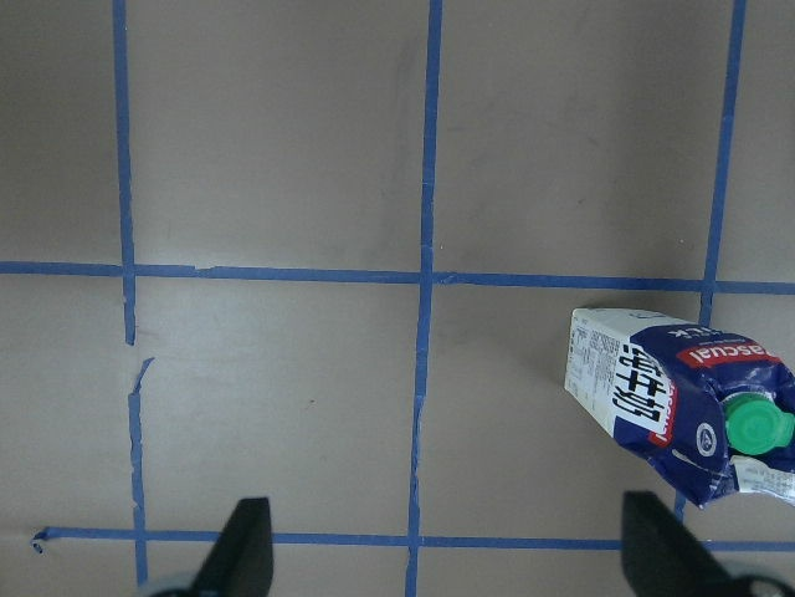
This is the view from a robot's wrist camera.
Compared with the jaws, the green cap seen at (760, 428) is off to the right.
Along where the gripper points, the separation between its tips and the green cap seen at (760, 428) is 140 millimetres.
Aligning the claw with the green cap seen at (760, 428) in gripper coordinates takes 178 millimetres right and 23 millimetres down.
